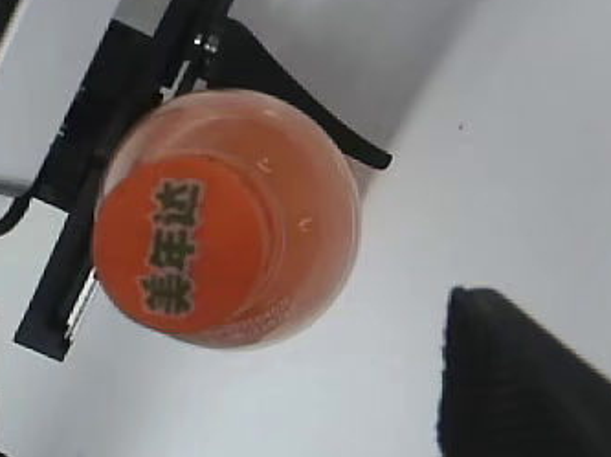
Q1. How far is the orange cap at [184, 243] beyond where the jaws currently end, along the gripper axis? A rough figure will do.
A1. The orange cap at [184, 243]: 0.03m.

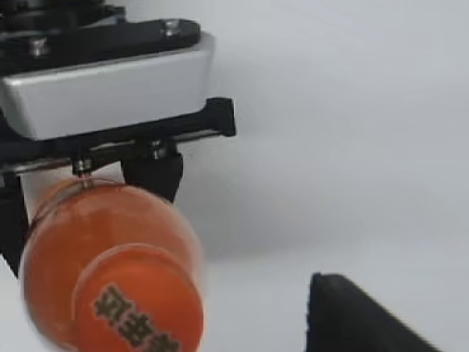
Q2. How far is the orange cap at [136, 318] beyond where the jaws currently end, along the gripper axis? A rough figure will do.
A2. The orange cap at [136, 318]: 0.02m.

